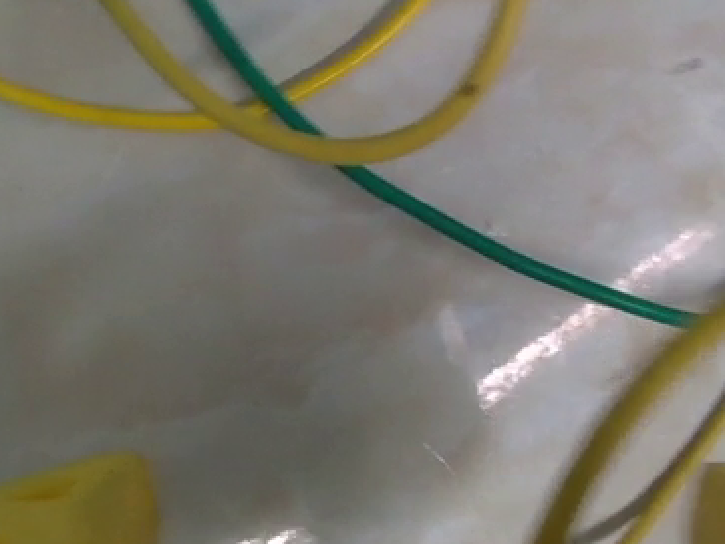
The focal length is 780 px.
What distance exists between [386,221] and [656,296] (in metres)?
0.055

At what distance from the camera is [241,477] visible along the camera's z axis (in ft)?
0.433

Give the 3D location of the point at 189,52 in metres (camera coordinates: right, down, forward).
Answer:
(-0.027, -0.035, 0.123)

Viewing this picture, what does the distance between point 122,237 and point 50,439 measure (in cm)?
3.3

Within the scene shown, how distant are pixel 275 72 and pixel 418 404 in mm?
61

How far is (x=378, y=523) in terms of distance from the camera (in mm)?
138

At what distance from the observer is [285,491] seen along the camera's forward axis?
0.439ft

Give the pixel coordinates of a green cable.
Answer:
(451, 235)

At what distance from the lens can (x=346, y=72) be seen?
0.129 m

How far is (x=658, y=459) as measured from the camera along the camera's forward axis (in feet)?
0.487

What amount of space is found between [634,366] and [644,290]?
1.4 centimetres

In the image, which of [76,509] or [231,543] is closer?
[76,509]

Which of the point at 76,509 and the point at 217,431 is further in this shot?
the point at 217,431

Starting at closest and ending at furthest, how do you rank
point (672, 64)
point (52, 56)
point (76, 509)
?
point (76, 509)
point (52, 56)
point (672, 64)

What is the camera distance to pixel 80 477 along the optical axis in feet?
0.287

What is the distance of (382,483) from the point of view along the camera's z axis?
13.7cm

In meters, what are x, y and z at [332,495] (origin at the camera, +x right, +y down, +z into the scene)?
(-0.005, 0.037, 0.135)

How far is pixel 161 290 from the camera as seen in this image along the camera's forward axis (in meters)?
0.126
